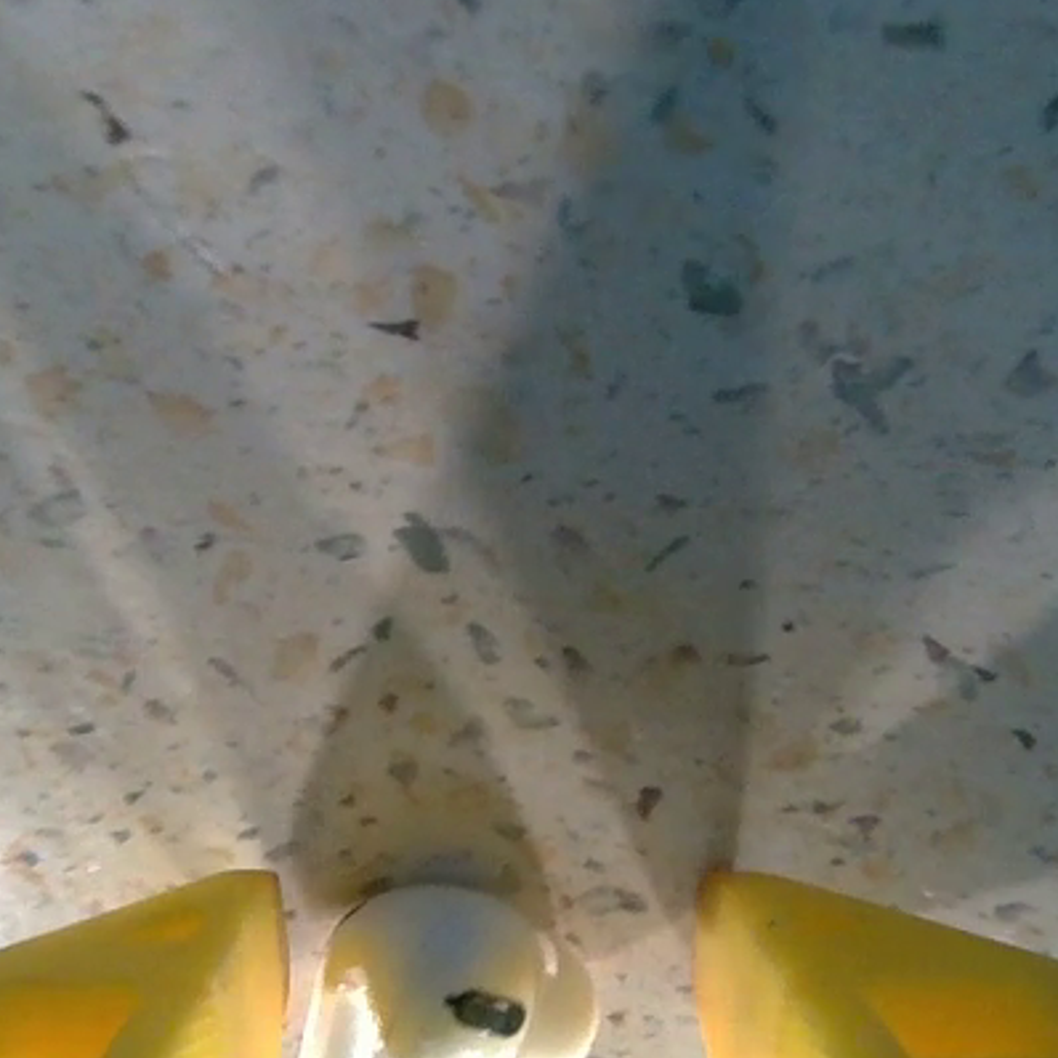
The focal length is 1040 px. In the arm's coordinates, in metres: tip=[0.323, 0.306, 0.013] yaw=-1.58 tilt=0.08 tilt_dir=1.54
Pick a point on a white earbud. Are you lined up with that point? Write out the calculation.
White earbud: at (439, 979)
Where the gripper would land: (492, 923)
Gap right in the image ~ -0.004 m
Gap up in the image ~ 0.002 m
Image right, in the arm's axes = (cos(yaw), sin(yaw)) = (cos(-1.58), sin(-1.58)) = (-0.009, -1.000)
Image up, in the arm's axes = (-sin(yaw), cos(yaw)) = (1.000, -0.009)
Move = gap right * image right + gap up * image up = -0.004 * (-0.009, -1.000) + 0.002 * (1.000, -0.009) = (0.002, 0.004) m
New position = tip + move = (0.323, 0.306) + (0.002, 0.004) = (0.325, 0.310) m
Distance to move = sqrt(0.002**2 + 0.004**2) = 0.004 m
Lined up (within 0.02 m)? 0.004 < 0.02, so yes
